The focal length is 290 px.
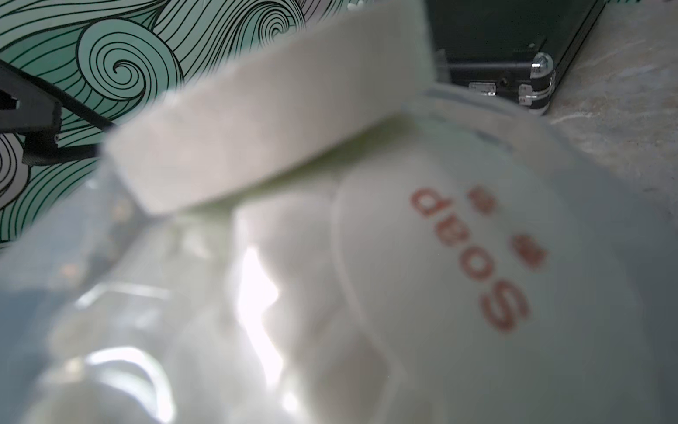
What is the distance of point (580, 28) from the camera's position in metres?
0.340

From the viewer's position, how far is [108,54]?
52.2 centimetres

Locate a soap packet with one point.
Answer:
(469, 264)

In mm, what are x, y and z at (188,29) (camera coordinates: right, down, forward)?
(-274, -309, 569)

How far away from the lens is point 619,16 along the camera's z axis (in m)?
0.387

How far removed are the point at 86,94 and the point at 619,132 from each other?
0.751 metres

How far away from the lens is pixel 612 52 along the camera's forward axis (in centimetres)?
35.3

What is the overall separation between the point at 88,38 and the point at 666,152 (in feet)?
2.512

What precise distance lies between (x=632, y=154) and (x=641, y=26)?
0.700 ft

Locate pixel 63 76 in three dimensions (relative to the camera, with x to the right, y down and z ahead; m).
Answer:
(-0.438, -0.200, 0.503)

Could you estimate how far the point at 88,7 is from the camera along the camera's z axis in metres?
0.490

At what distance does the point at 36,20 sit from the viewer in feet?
1.535

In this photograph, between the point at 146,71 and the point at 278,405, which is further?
the point at 146,71

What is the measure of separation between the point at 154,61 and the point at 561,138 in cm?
64.5

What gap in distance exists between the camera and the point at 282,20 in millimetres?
651

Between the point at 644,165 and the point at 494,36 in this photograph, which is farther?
the point at 494,36

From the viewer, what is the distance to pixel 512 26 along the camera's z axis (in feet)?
1.177

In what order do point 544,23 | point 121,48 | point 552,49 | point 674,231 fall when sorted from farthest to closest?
point 121,48 → point 544,23 → point 552,49 → point 674,231
